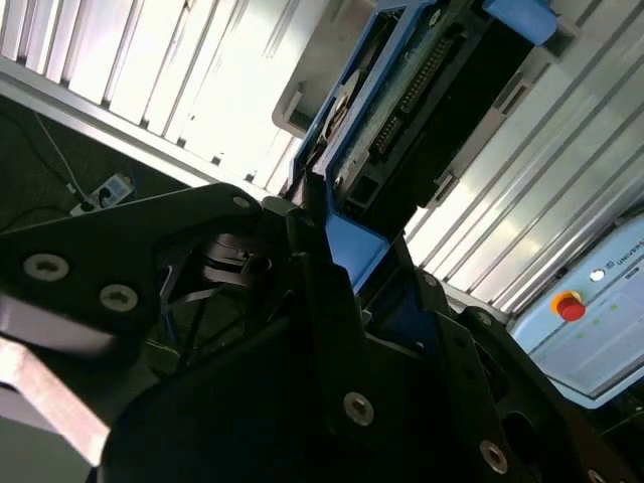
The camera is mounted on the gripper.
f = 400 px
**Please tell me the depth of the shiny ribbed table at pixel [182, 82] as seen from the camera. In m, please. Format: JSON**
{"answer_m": 0.388}

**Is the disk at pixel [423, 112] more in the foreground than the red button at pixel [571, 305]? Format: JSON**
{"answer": true}

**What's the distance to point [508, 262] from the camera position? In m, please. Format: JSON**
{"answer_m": 0.504}

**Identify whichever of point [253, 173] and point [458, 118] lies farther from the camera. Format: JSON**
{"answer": "point [253, 173]"}

